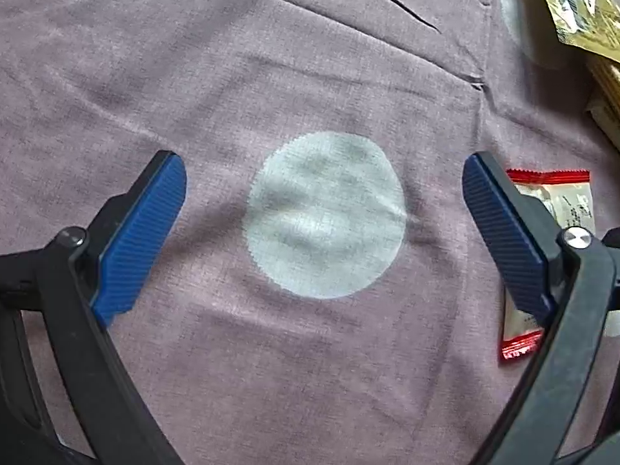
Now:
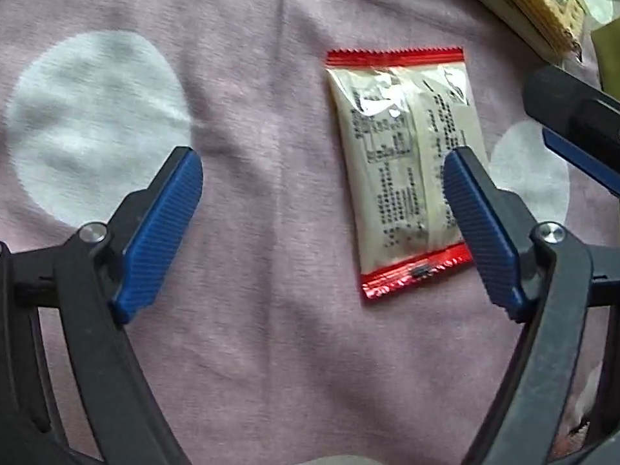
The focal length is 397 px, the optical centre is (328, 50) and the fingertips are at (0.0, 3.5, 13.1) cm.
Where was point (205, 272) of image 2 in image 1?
[397, 335]
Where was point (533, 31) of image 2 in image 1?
out of view
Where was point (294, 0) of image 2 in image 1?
[485, 125]
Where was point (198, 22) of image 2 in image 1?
[416, 136]
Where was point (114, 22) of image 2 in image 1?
[350, 127]
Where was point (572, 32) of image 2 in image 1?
out of view
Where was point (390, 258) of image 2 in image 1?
[525, 329]
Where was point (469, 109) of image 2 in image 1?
[591, 221]
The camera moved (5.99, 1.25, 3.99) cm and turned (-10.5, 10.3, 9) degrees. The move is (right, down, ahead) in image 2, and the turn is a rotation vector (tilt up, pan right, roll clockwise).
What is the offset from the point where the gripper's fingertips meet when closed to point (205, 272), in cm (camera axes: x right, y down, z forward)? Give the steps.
In image 1: (397, 335)
Lens distortion: too large to triangulate
Depth by eye ≈ 11.2 cm
Right of the camera ≈ -4.1 cm
Down from the camera ≈ 7.4 cm
From the fingertips = (right, down, depth) - fingertips = (-4.1, 7.4, 11.2) - (0.0, 3.5, 13.1) = (-4.1, 3.9, -1.9) cm
Between the fingers? no
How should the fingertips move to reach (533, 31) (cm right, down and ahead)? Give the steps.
In image 1: out of view, so can't triangulate
Depth by eye ≈ 19.9 cm
Right of the camera ≈ 11.3 cm
Down from the camera ≈ -1.0 cm
From the fingertips = (right, down, depth) - fingertips = (11.3, -1.0, 19.9) - (0.0, 3.5, 13.1) = (11.3, -4.5, 6.8) cm
Between the fingers? no
